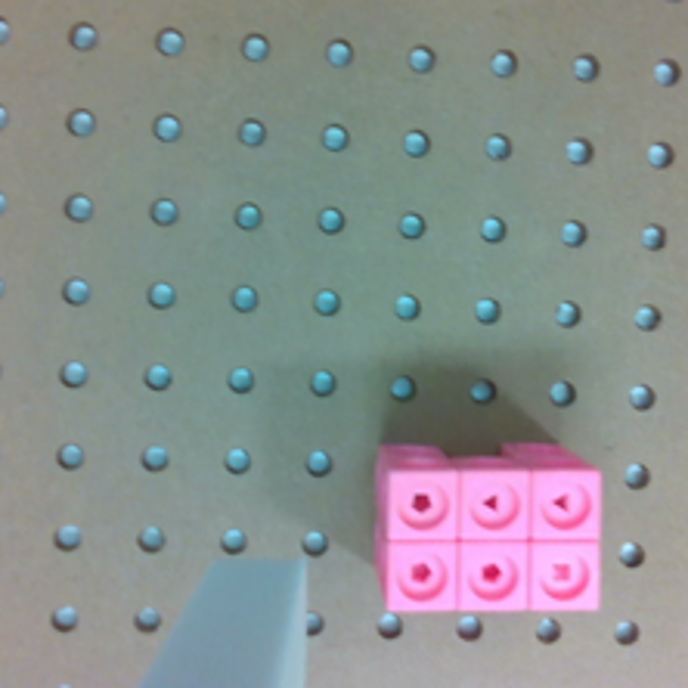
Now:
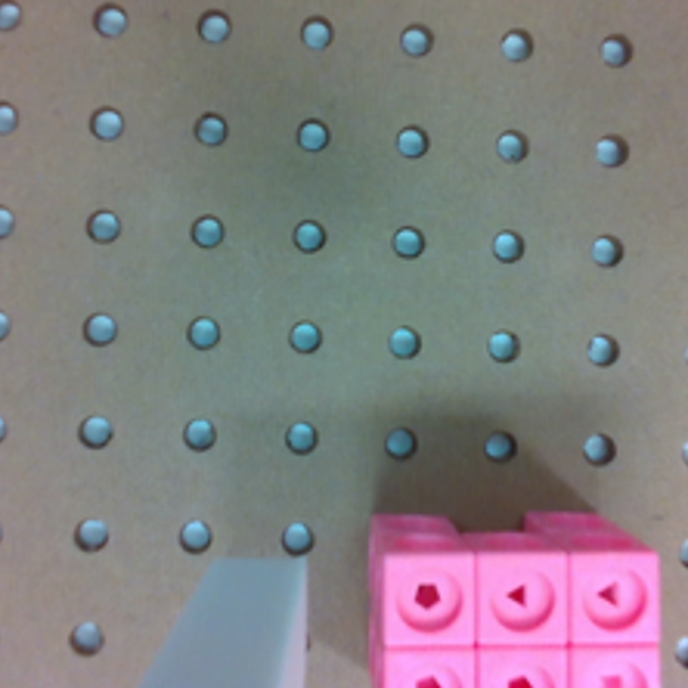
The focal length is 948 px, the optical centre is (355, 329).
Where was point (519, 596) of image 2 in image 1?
[492, 503]
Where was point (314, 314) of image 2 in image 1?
[334, 284]
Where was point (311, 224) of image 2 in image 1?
[332, 211]
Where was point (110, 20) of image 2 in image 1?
[169, 41]
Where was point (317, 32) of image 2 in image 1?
[339, 52]
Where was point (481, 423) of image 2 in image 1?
[468, 372]
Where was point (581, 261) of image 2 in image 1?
[552, 242]
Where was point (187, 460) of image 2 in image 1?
[231, 400]
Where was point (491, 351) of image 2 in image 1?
[477, 315]
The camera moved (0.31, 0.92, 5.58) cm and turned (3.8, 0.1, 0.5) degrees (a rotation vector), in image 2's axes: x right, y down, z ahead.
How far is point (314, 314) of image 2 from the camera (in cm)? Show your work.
Match in image 1: (334, 284)
Lens distortion: small
Without the rotation = (334, 284) rotated by (-3.8, -0.1, -0.5) degrees = (332, 347)
Parallax in y = 347 - 314 = 33 px
Pixels from centre = 347 - 329 = 18 px
Depth = (focal length · move down - pixels from centre · move ahead) / parallax = (948 · 0.92 - 18 · 5.58) / 33 = (872.16 - 100.44) / 33 = 771.72 / 33 = 23.4 cm
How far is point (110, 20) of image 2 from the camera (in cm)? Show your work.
Match in image 1: (169, 41)
Lens distortion: small
Without the rotation = (169, 41) rotated by (-3.8, -0.1, -0.5) degrees = (168, 110)
Parallax in y = 110 - 20 = 90 px
Pixels from centre = 110 - 329 = -219 px
Depth = (focal length · move down - pixels from centre · move ahead) / parallax = (948 · 0.92 - (-219) · 5.58) / 90 = (872.16 - (-1222.02)) / 90 = 2094.18 / 90 = 23.3 cm
